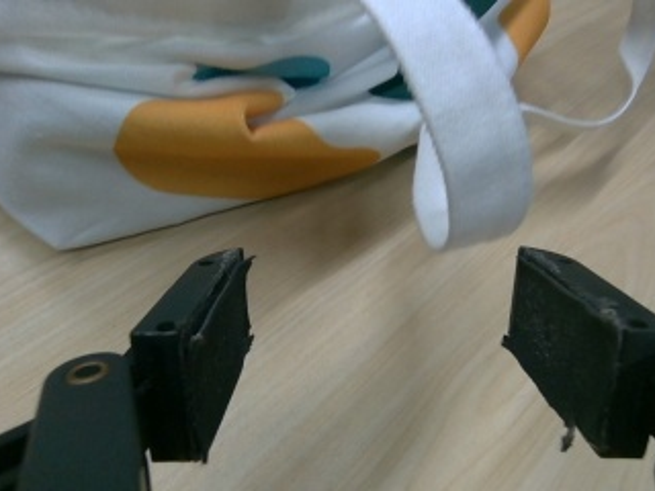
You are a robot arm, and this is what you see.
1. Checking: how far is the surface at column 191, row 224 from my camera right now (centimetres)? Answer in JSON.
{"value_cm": 20.7}
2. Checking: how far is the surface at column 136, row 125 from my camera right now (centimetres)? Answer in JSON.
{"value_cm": 15.4}
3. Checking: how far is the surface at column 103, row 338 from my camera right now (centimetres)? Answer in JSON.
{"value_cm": 16.8}
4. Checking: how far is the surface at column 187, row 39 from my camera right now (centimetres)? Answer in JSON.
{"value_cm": 15.1}
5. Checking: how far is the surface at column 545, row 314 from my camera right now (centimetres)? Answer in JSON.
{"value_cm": 8.6}
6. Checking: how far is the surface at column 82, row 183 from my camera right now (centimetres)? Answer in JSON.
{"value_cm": 17.2}
